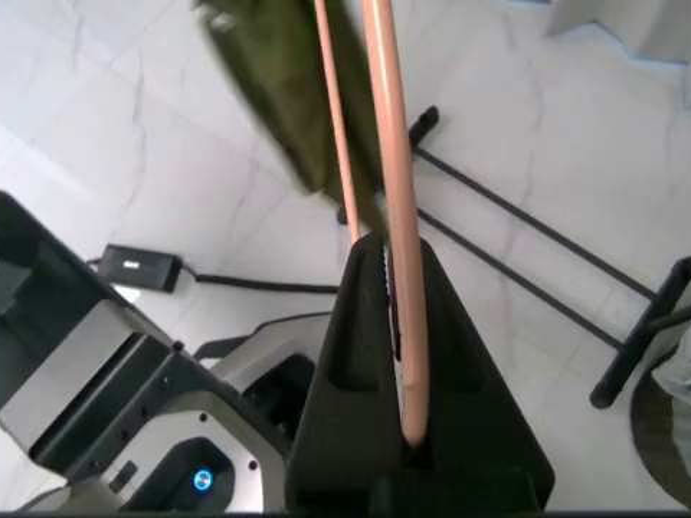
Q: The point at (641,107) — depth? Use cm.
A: about 118.8 centimetres
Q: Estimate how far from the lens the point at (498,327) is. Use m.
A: about 1.069 metres
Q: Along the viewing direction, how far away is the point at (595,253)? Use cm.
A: about 108.9 centimetres
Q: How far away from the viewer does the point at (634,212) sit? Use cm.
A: about 110.8 centimetres
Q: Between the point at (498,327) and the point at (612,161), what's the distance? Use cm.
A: about 52.1 centimetres
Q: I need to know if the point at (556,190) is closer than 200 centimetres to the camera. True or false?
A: true
